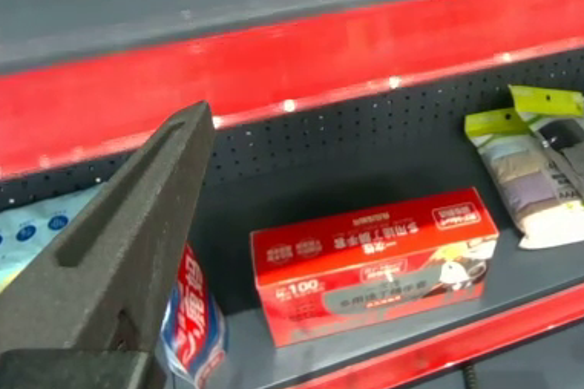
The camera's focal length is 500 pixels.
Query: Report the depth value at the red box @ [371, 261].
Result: About 48 cm.
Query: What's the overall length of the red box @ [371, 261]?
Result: About 24 cm.
